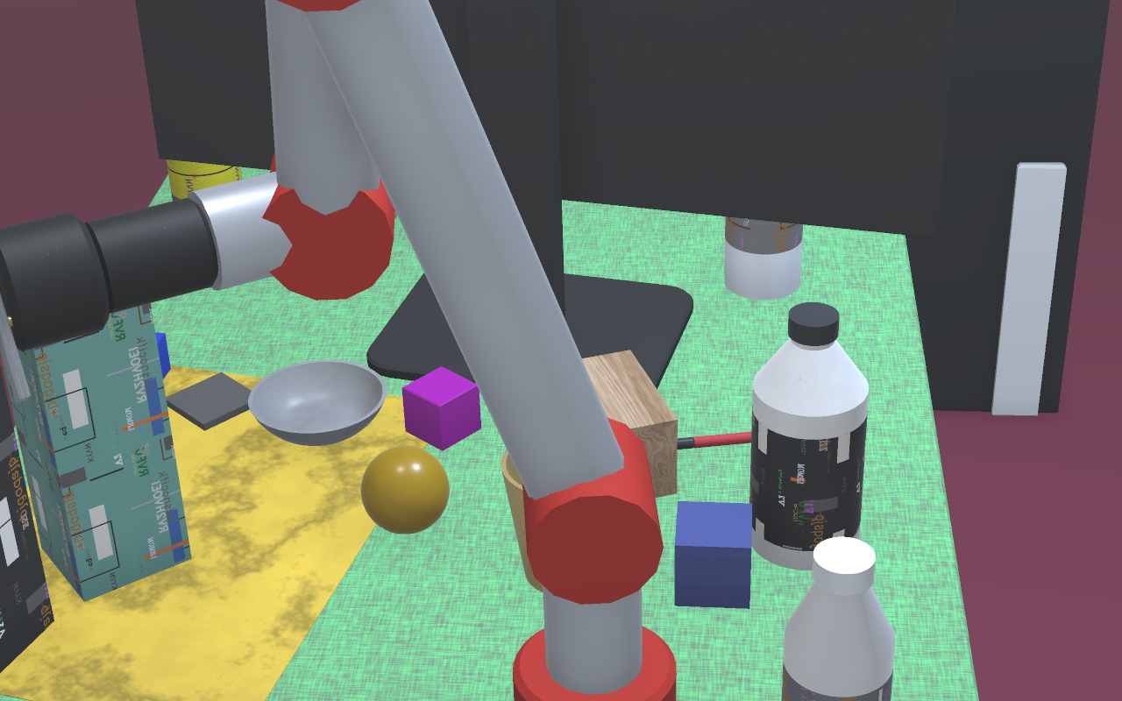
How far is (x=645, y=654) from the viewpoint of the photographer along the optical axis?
1052 millimetres

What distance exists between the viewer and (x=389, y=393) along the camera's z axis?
1.363 meters

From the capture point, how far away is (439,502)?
1.192m

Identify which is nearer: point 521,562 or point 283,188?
point 283,188

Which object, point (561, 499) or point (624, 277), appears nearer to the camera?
point (561, 499)

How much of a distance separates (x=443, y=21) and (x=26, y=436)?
16.02 inches

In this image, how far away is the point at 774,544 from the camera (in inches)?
46.01

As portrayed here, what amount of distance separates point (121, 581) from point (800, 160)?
0.529m

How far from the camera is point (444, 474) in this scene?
120.1 centimetres

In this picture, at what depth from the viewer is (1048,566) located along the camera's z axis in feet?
7.944

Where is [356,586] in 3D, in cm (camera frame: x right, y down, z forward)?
(-12.7, 14.7, 116.9)

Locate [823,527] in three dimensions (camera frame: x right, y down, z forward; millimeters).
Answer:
(161, 108, 1153)

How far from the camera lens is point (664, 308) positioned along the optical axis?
1438 mm

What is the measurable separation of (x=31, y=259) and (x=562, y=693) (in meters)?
0.364

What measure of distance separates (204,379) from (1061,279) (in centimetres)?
157.0

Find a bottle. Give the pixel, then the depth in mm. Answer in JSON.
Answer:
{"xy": [806, 442], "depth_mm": 1121}

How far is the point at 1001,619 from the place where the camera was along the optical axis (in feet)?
7.655

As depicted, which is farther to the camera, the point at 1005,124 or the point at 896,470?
the point at 1005,124

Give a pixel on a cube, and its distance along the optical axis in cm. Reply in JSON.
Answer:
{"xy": [713, 555], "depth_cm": 112.1}
